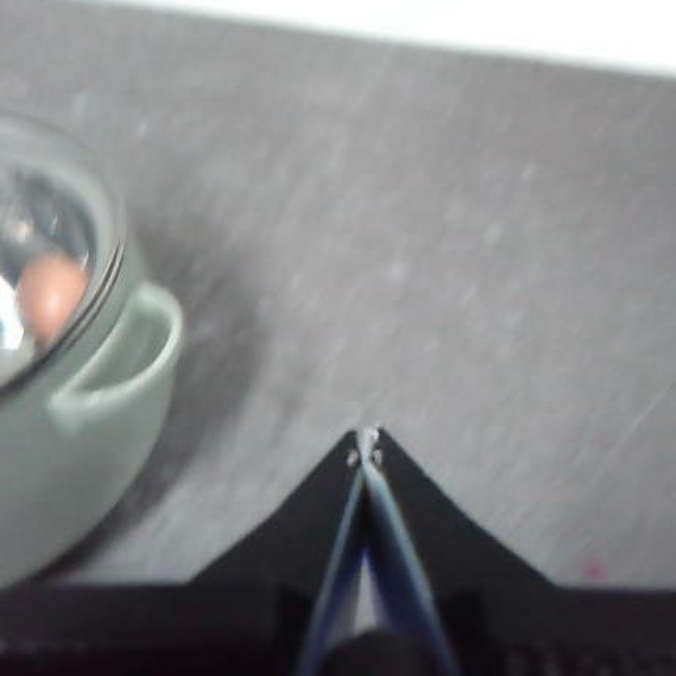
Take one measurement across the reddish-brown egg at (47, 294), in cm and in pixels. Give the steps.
True size ≈ 4.6 cm
Endpoints: (30, 329), (66, 257)
Size in pixels = √((66 - 30)² + (329 - 257)²) = 80 px
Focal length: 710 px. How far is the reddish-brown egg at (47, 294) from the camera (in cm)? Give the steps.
Distance from the camera = focal length × true size / size in pixels = 710 × 4.6 / 80 = 40.8 cm
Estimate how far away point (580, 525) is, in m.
0.391
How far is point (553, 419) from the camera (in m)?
0.437
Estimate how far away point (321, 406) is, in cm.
44.5
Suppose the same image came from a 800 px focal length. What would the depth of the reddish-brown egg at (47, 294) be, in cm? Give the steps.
Distance from the camera = focal length × true size / size in pixels = 800 × 4.6 / 80 = 46.0 cm
